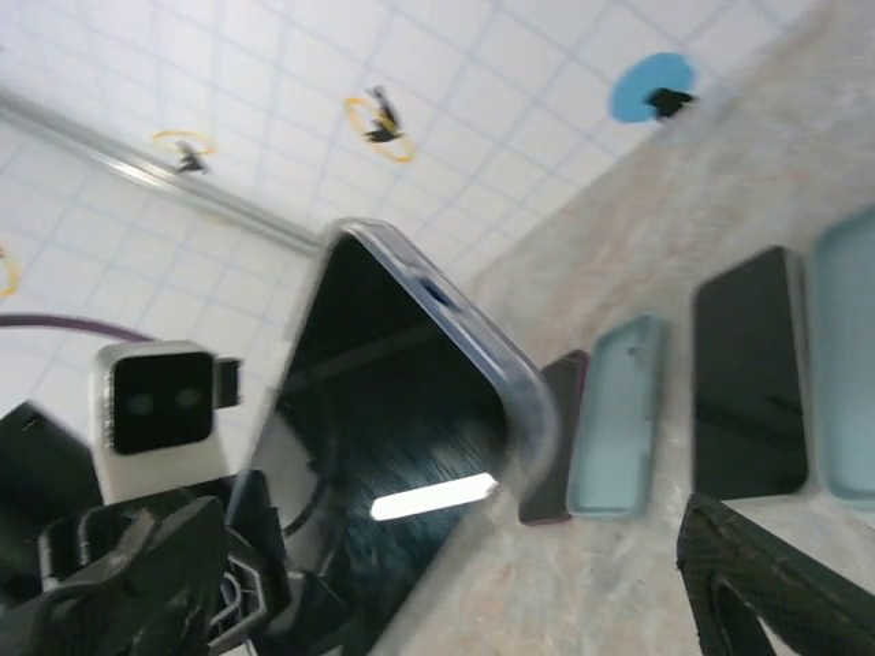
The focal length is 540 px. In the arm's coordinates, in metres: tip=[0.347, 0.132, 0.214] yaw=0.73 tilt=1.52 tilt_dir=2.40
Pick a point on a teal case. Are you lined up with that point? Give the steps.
Teal case: pixel (615, 417)
Spot straight below the gripper: right of the image
Gap right in the image ≈ -0.106 m
Gap up in the image ≈ 0.238 m
Image right, in the arm's axes = (cos(yaw), sin(yaw)) = (cos(0.73), sin(0.73)) = (0.745, 0.667)
Image up, in the arm's axes = (-sin(yaw), cos(yaw)) = (-0.667, 0.745)
Move = gap right × image right + gap up × image up = -0.106 × (0.745, 0.667) + 0.238 × (-0.667, 0.745) = (-0.238, 0.107) m
Goal = tip + move = (0.347, 0.132) + (-0.238, 0.107) = (0.109, 0.239) m
Distance to move = √((-0.238)² + 0.107²) = 0.261 m
Lined up (within 0.02 m)? 0.261 ≥ 0.02, so no
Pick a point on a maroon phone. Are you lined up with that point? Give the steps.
Maroon phone: pixel (558, 481)
Spot straight below the gripper: right of the image
Gap right in the image ≈ -0.176 m
Gap up in the image ≈ 0.230 m
Image right, in the arm's axes = (cos(yaw), sin(yaw)) = (cos(0.73), sin(0.73)) = (0.745, 0.667)
Image up, in the arm's axes = (-sin(yaw), cos(yaw)) = (-0.667, 0.745)
Move = gap right × image right + gap up × image up = -0.176 × (0.745, 0.667) + 0.230 × (-0.667, 0.745) = (-0.285, 0.054) m
Goal = tip + move = (0.347, 0.132) + (-0.285, 0.054) = (0.062, 0.186) m
Distance to move = √((-0.285)² + 0.054²) = 0.290 m
Lined up (within 0.02 m)? 0.290 ≥ 0.02, so no
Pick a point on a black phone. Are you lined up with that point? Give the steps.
Black phone: pixel (749, 376)
Spot straight below the gripper: right of the image
Gap right in the image ≈ -0.010 m
Gap up in the image ≈ 0.174 m
Image right, in the arm's axes = (cos(yaw), sin(yaw)) = (cos(0.73), sin(0.73)) = (0.745, 0.667)
Image up, in the arm's axes = (-sin(yaw), cos(yaw)) = (-0.667, 0.745)
Move = gap right × image right + gap up × image up = -0.010 × (0.745, 0.667) + 0.174 × (-0.667, 0.745) = (-0.124, 0.123) m
Goal = tip + move = (0.347, 0.132) + (-0.124, 0.123) = (0.223, 0.255) m
Distance to move = √((-0.124)² + 0.123²) = 0.175 m
Lined up (within 0.02 m)? 0.175 ≥ 0.02, so no
